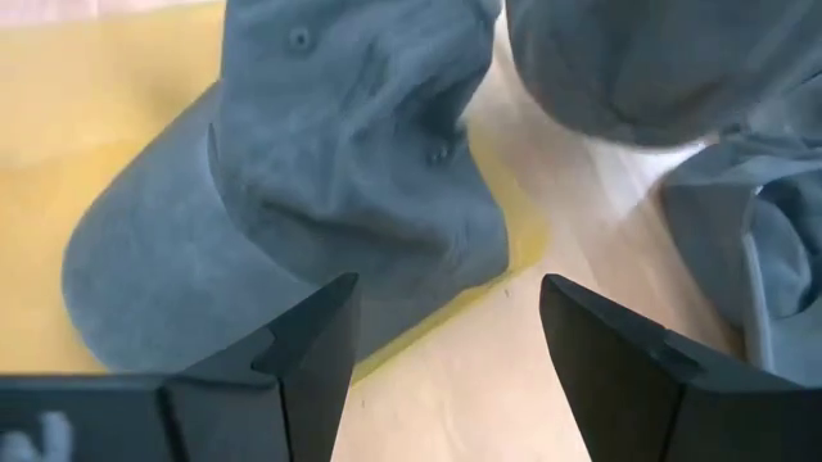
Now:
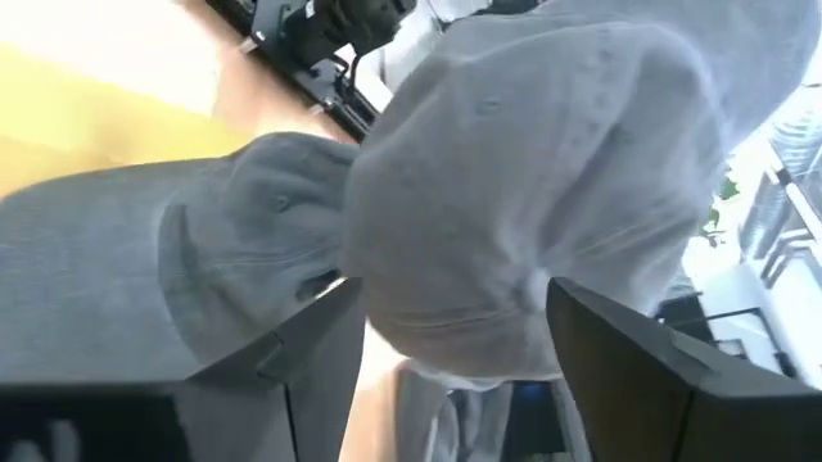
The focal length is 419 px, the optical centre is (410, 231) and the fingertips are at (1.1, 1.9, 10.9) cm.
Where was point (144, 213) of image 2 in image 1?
[190, 155]
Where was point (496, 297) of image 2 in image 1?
out of view
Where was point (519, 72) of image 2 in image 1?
out of view
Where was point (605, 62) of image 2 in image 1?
out of view
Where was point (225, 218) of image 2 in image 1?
[238, 104]
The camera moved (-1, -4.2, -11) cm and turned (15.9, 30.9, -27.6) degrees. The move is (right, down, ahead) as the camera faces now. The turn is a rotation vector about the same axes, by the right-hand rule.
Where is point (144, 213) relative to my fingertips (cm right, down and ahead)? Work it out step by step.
Match in image 1: (190, 155)
Lens distortion: small
Without the rotation = (190, 155) rotated by (-15.9, -30.9, 27.6) degrees = (-139, 48)
Shift in x = -139 - 144 = -283 px
Pixels from centre = -139 - 410 = -549 px
Depth = (focal length * move right - pixels from centre * move ahead) / shift = (419 * (-1) - (-549) * (-11)) / (-283) = (-419 - 6039) / (-283) = -6458 / (-283) = 22.8 cm
Right of the camera = (x - centre x) * depth / focal length = (144 - 410) * 22.8 / 419 = -14.5 cm
Down from the camera = (y - centre y) * depth / focal length = (213 - 231) * 22.8 / 419 = -1.0 cm
From the fingertips = (right, down, depth) - fingertips = (-14.5, -1.0, 22.8) - (1.1, 1.9, 10.9) = (-15.6, -2.9, 11.9) cm
Is that point where the fingertips would close? no
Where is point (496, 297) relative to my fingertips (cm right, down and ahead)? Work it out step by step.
Match in image 1: out of view, so can't triangulate
Depth ≈ 14.8 cm
Right of the camera = (x - centre x) * depth / focal length = (496 - 410) * 14.8 / 419 = 3.0 cm
Down from the camera = (y - centre y) * depth / focal length = (297 - 231) * 14.8 / 419 = 2.3 cm
From the fingertips = (right, down, depth) - fingertips = (3.0, 2.3, 14.8) - (1.1, 1.9, 10.9) = (1.9, 0.4, 3.9) cm
Is that point where the fingertips would close? no
